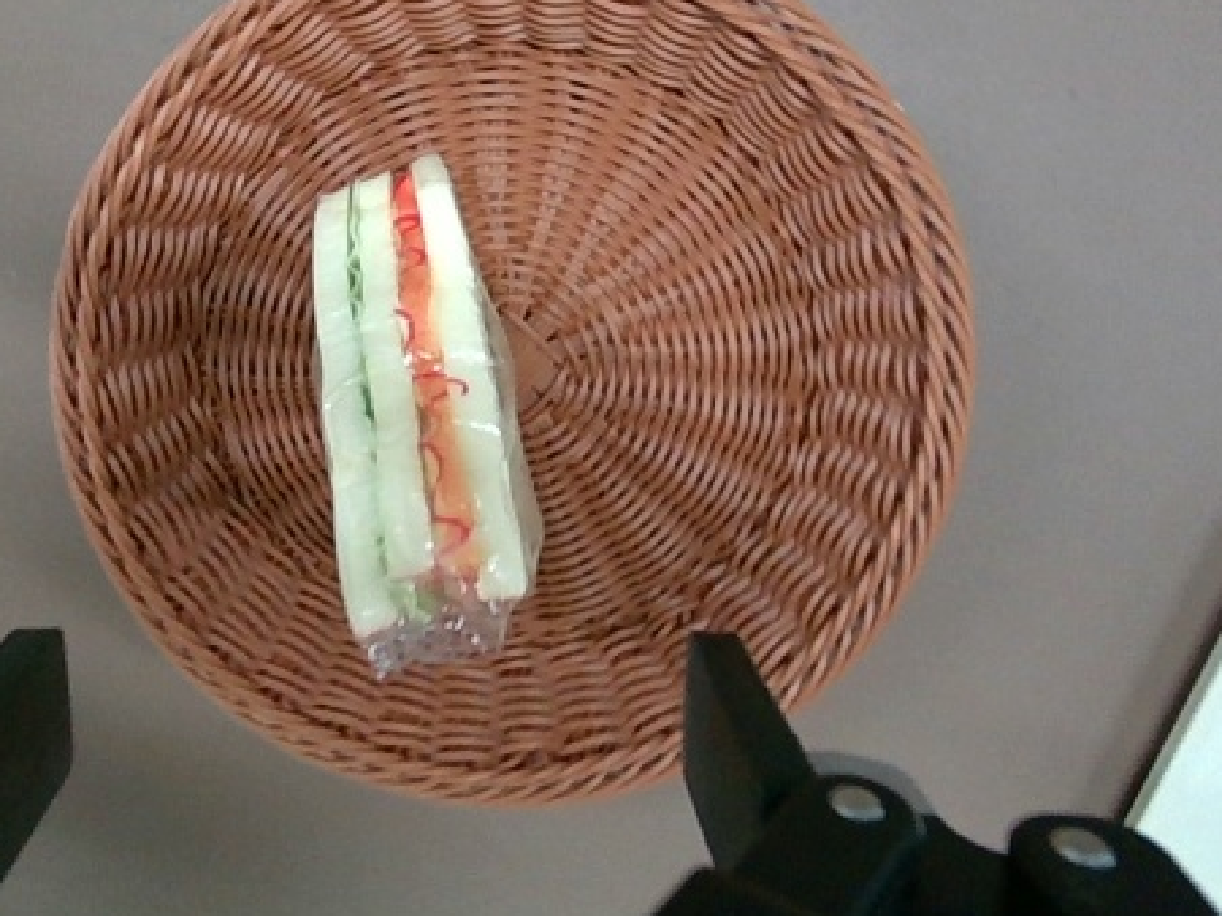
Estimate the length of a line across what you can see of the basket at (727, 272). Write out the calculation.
Physical size ≈ 29.1 cm
Opposite edges: (112, 573), (913, 130)
Size in the image = √((913 − 112)² + (573 − 130)²) = 915 px
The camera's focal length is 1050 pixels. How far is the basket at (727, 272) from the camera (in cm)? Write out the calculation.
Depth = focal length × physical size ÷ size in the image = 1050 × 29.1 ÷ 915 = 33.4 cm
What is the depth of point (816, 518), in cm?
36.3
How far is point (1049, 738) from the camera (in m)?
0.408
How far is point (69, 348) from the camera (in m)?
0.337
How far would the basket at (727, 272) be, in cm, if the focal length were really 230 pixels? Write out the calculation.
Depth = focal length × physical size ÷ size in the image = 230 × 29.1 ÷ 915 = 7.3 cm
